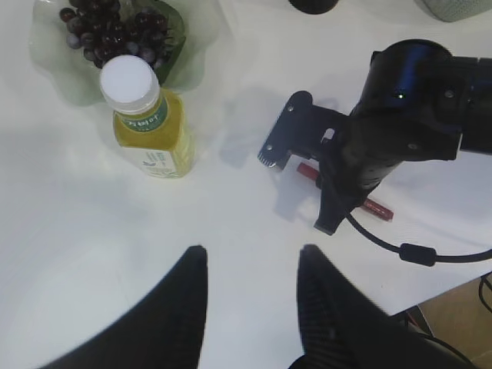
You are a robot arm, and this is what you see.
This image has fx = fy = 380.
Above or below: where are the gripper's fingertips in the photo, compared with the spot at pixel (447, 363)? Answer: above
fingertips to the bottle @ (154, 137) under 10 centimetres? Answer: no
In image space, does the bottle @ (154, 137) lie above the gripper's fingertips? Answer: yes
